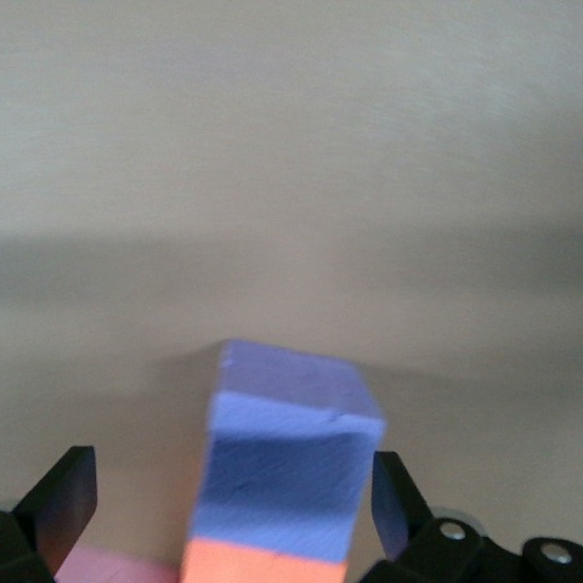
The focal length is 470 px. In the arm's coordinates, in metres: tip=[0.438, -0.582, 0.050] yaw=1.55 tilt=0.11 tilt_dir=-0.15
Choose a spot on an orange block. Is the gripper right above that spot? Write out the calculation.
Orange block: pixel (261, 564)
Going straight down, the gripper lands at: (235, 474)
Offset right in the picture ≈ 0.008 m
Offset up in the picture ≈ -0.033 m
Picture right, in the arm's axes = (cos(yaw), sin(yaw)) = (cos(1.55), sin(1.55)) = (0.021, 1.000)
Picture up, in the arm's axes = (-sin(yaw), cos(yaw)) = (-1.000, 0.021)
Move = offset right × picture right + offset up × picture up = 0.008 × (0.021, 1.000) + (-0.033) × (-1.000, 0.021) = (0.033, 0.007) m
Goal = tip + move = (0.438, -0.582) + (0.033, 0.007) = (0.471, -0.575) m
Length of the move = √(0.033² + 0.007²) = 0.034 m
Lined up (within 0.02 m)? 0.034 ≥ 0.02, so no
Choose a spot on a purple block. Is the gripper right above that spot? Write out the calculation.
Purple block: pixel (290, 442)
Going straight down, the gripper lands at: (235, 474)
Offset right in the picture ≈ 0.019 m
Offset up in the picture ≈ 0.014 m
Picture right, in the arm's axes = (cos(yaw), sin(yaw)) = (cos(1.55), sin(1.55)) = (0.021, 1.000)
Picture up, in the arm's axes = (-sin(yaw), cos(yaw)) = (-1.000, 0.021)
Move = offset right × picture right + offset up × picture up = 0.019 × (0.021, 1.000) + 0.014 × (-1.000, 0.021) = (-0.014, 0.019) m
Goal = tip + move = (0.438, -0.582) + (-0.014, 0.019) = (0.424, -0.563) m
Length of the move = √((-0.014)² + 0.019²) = 0.024 m
Lined up (within 0.02 m)? 0.024 ≥ 0.02, so no
